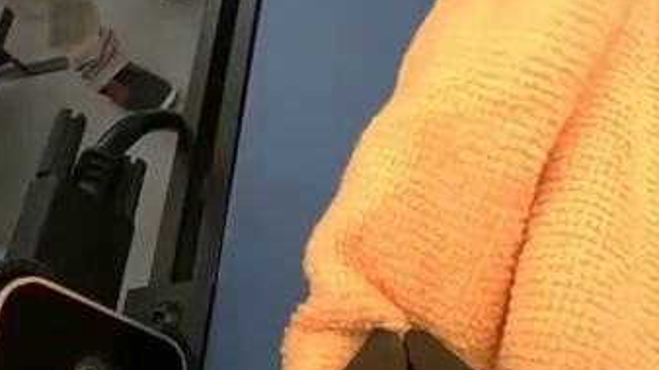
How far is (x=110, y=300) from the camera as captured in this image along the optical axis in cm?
13.1

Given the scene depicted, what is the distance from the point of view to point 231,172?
0.549 feet

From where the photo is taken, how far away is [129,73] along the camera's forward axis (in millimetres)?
1490

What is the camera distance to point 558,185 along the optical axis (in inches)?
4.43

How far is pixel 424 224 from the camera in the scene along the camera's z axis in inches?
4.21

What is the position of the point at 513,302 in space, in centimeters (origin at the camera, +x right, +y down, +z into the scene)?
(3.1, 2.0, 10.5)

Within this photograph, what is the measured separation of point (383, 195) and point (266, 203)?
0.176 ft

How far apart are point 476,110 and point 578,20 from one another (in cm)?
2.5

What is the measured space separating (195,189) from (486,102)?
85 millimetres

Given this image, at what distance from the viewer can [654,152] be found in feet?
0.397

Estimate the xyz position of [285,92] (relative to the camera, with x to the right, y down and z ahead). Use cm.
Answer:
(-1.2, -2.4, 17.5)

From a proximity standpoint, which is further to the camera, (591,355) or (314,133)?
(314,133)

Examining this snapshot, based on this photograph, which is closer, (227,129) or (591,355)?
(591,355)

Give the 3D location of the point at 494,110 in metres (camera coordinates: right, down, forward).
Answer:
(0.029, -0.013, 0.113)

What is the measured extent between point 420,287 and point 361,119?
0.208 feet

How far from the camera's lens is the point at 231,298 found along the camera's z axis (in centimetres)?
14.5

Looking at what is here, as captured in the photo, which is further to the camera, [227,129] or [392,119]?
[227,129]

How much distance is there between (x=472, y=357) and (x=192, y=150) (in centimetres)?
10.3

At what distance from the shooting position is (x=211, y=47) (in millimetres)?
199

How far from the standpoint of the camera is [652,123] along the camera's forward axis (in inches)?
4.85
